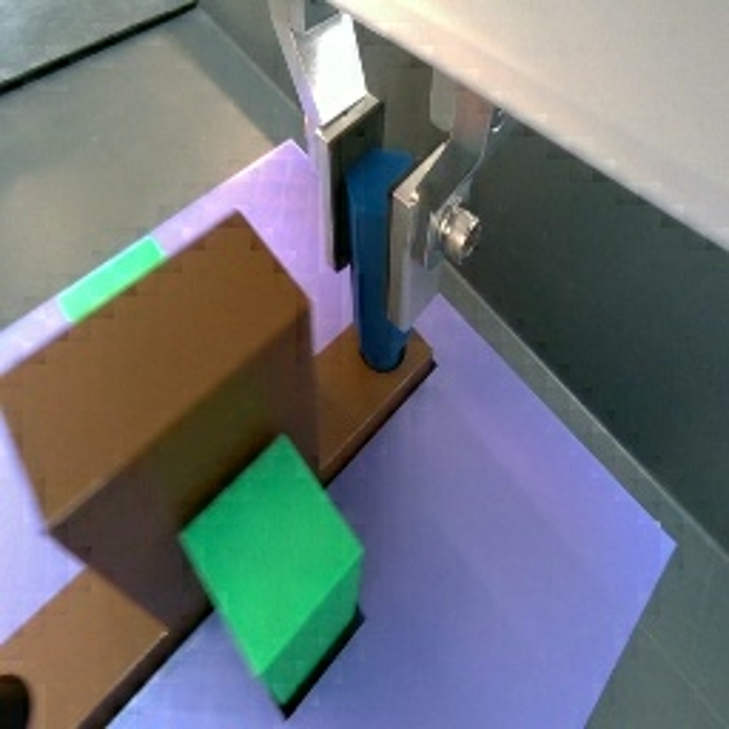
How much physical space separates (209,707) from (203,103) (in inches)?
12.84

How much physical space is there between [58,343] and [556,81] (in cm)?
9.9

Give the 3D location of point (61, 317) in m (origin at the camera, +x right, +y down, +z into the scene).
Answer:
(-0.128, -0.015, 0.192)

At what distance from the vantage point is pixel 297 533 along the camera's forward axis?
10.2 cm

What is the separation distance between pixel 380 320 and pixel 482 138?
0.222 feet

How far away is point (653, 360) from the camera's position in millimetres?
215

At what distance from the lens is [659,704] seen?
187 mm

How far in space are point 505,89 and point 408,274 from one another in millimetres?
62

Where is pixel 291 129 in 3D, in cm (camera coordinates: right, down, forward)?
(-5.0, -13.6, 34.1)

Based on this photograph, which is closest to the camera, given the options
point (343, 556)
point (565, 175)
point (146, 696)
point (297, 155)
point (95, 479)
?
point (95, 479)

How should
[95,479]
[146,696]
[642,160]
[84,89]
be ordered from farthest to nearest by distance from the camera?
1. [84,89]
2. [146,696]
3. [95,479]
4. [642,160]

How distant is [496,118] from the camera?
10.0cm

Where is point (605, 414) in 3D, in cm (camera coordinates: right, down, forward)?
(13.5, 2.0, 23.9)

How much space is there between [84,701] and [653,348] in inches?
9.89

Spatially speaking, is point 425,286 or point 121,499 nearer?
point 121,499

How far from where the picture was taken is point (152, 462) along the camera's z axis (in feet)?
0.286

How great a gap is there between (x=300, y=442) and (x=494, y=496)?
3.10 inches

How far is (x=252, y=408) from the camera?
0.103m

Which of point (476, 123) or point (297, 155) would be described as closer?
point (476, 123)

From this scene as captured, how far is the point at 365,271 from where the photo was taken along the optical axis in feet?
0.475

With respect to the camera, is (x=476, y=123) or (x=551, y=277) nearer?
(x=476, y=123)

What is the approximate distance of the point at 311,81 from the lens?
0.404 feet

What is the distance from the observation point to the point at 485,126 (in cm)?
10.0
